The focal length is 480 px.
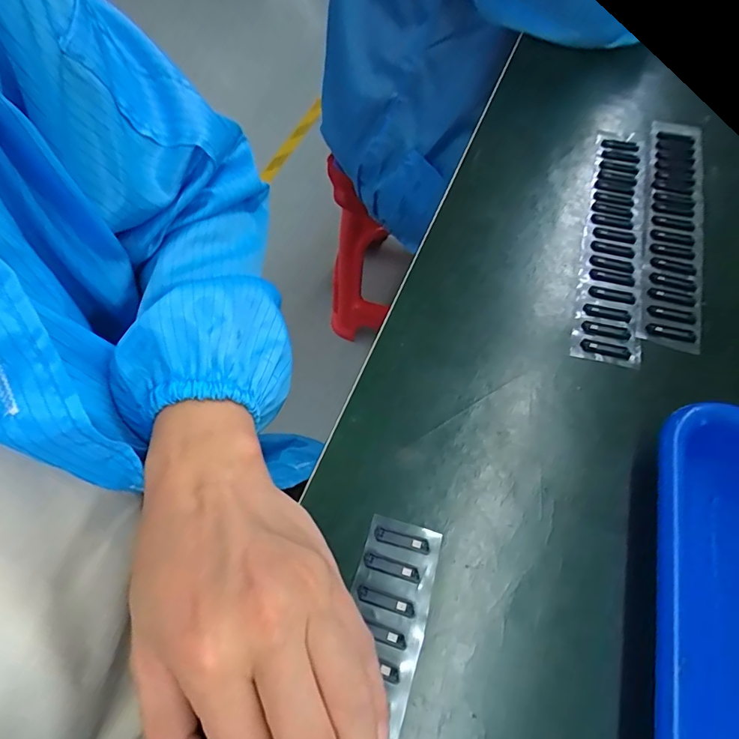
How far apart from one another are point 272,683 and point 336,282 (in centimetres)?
102.0

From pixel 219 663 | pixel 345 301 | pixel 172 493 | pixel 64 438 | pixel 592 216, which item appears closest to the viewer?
pixel 219 663

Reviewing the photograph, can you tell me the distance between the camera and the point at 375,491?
0.818 ft

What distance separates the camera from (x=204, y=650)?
0.162 m

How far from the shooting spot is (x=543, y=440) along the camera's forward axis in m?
0.260

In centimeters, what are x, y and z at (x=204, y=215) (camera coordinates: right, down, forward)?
(-10.2, -9.5, 29.9)

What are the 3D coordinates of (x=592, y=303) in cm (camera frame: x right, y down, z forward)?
(14.1, -4.2, 30.7)

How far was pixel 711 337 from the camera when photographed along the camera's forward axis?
28.9 cm

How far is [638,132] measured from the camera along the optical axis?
15.12 inches

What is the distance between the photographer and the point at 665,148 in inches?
15.13

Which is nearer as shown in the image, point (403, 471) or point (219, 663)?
point (219, 663)

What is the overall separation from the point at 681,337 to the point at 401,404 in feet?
0.575

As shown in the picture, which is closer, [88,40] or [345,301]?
[88,40]

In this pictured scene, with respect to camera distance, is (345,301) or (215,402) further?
(345,301)

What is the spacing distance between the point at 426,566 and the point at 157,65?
30.0cm

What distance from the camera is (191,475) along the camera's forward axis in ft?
0.714

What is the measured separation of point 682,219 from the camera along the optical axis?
1.103 ft

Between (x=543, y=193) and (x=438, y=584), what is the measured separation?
0.280 m

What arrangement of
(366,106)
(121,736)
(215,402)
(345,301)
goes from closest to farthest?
(215,402) < (121,736) < (366,106) < (345,301)

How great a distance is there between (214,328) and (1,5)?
14.5cm

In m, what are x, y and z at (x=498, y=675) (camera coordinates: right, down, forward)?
(0.055, 0.131, 0.207)

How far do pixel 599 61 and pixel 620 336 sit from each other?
1.118 feet

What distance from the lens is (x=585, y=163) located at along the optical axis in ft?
1.271
